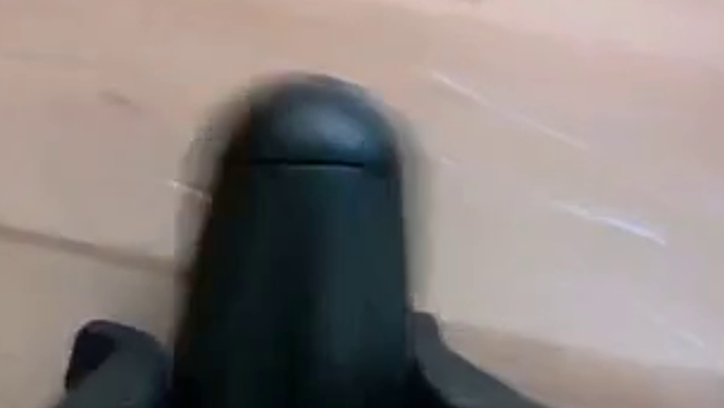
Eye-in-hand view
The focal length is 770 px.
Operator: If I drew a straight line from the surface at <644, 308> to the rounded black handle located at <289, 347>, how long would it be? Measure in cm.
Robot: 5.4 cm
Operator: Estimate the real-world distance between the surface at <110, 244> and the surface at <358, 139>. Measure in cm.
Robot: 3.9 cm
Operator: Can you tell me which is farther away, the surface at <627, 308> or the rounded black handle located at <289, 347>?
Robot: The surface at <627, 308>
Operator: Under 20 cm from the camera, the surface at <675, 46>?
Robot: Yep
Operator: Work out whether the surface at <644, 308> or the surface at <358, 139> is the more distant one.
Robot: The surface at <644, 308>
Operator: What's the camera depth reading for the surface at <108, 199>? Measure in cm.
Robot: 10.3 cm
Operator: In this picture, how far from the camera is the surface at <520, 268>? Measure in cm.
Robot: 11.0 cm
Operator: How far is the surface at <110, 244> from where the picture was taken? Measure in cm.
Robot: 10.2 cm
